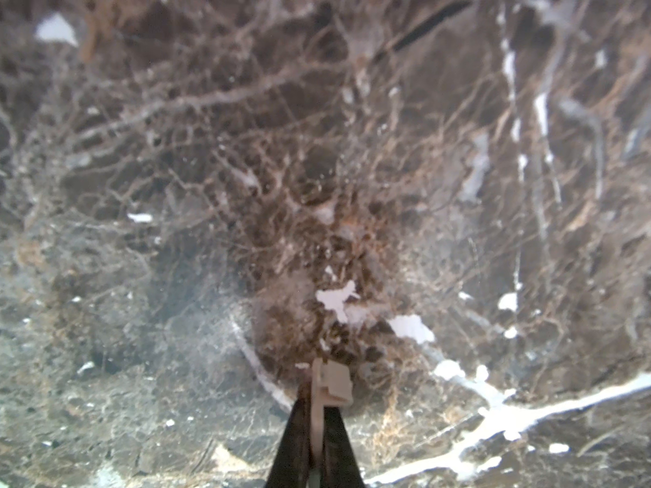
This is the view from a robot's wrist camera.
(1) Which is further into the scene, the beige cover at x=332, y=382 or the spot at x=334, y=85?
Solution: The beige cover at x=332, y=382.
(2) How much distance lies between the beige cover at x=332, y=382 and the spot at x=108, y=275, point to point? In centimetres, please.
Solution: About 7.4 cm.
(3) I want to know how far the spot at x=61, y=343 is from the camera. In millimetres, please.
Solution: About 85 mm.
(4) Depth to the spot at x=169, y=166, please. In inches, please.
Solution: About 2.7 in.
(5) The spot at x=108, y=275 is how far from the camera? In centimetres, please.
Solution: About 7.7 cm.
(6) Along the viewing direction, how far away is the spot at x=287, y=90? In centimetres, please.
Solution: About 6.3 cm.
